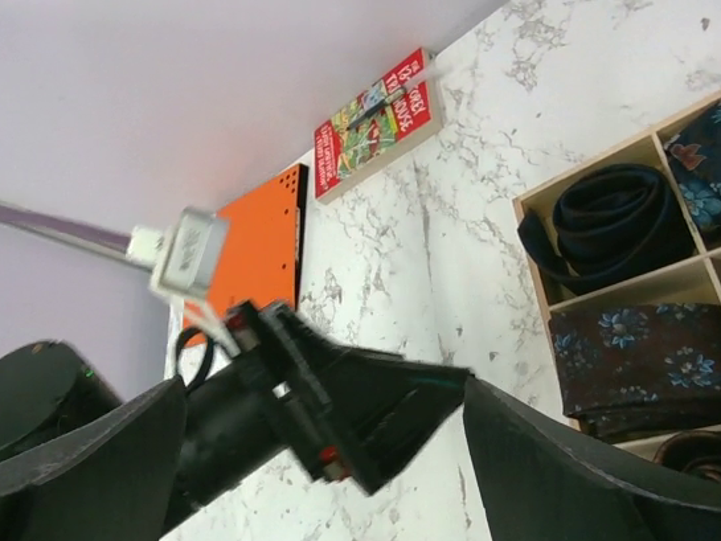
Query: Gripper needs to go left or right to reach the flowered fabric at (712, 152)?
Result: right
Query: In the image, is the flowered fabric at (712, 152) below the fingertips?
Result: no
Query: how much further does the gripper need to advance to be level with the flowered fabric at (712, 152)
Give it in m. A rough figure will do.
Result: 0.21
